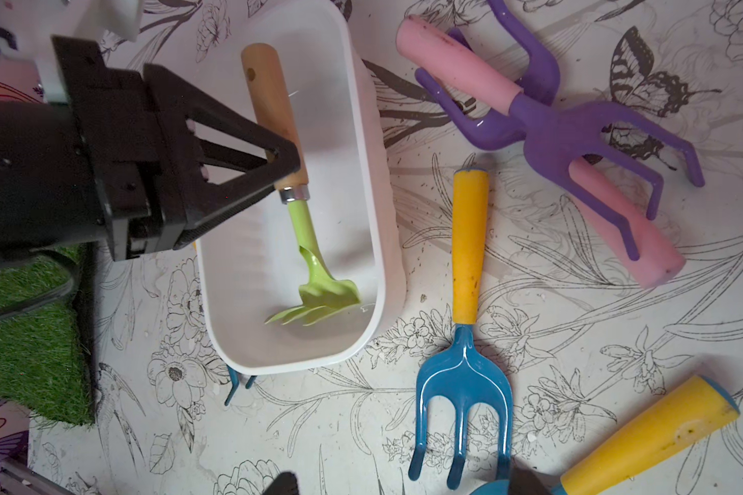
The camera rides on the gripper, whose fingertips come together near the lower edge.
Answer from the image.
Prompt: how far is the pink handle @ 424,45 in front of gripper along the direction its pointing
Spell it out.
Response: twenty-two centimetres

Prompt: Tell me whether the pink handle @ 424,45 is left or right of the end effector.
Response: right

